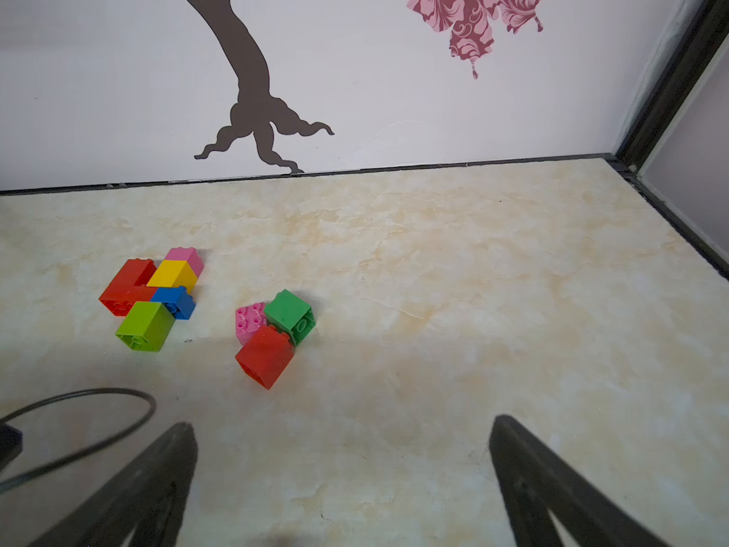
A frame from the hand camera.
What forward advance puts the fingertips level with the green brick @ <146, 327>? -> Approx. 18.9 centimetres.
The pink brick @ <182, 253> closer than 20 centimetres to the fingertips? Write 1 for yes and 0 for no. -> 0
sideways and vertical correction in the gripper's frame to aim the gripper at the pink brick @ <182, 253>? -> Left 20.4 centimetres / down 7.4 centimetres.
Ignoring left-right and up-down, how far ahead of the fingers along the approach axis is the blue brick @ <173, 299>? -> Approx. 22.0 centimetres.
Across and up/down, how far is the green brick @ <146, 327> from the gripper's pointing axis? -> Left 20.3 centimetres / down 10.7 centimetres.
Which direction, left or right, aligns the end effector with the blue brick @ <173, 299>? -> Left.
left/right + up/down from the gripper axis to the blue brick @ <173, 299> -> Left 18.8 centimetres / down 9.5 centimetres.
